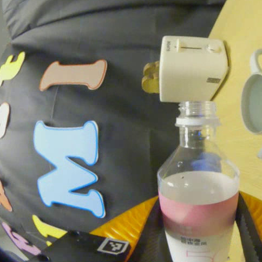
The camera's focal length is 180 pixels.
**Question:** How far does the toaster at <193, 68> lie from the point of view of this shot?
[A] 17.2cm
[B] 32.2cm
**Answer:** [B]

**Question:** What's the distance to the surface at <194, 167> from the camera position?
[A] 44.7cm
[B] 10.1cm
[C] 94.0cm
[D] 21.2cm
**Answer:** [B]

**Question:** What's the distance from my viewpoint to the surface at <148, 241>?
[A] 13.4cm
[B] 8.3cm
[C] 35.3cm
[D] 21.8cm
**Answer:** [B]

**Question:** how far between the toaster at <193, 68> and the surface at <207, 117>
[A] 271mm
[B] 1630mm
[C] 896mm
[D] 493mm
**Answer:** [A]

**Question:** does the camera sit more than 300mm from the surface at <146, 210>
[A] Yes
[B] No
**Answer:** [B]

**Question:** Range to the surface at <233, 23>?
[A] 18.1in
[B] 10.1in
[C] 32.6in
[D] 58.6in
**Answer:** [B]

